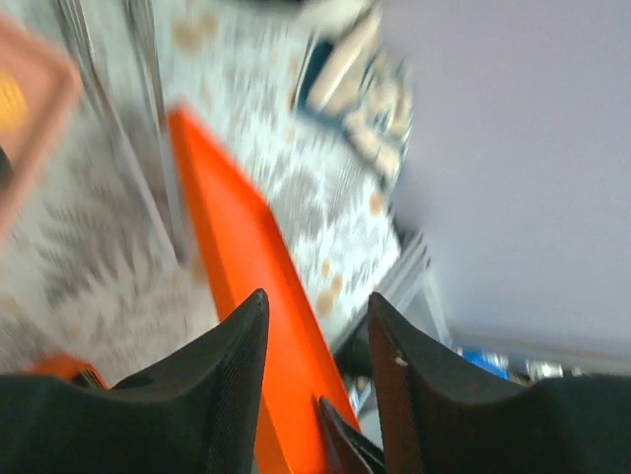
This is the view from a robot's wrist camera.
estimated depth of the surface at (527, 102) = 24.5 inches
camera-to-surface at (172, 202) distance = 18.5 inches
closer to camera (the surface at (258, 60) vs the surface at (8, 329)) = the surface at (8, 329)
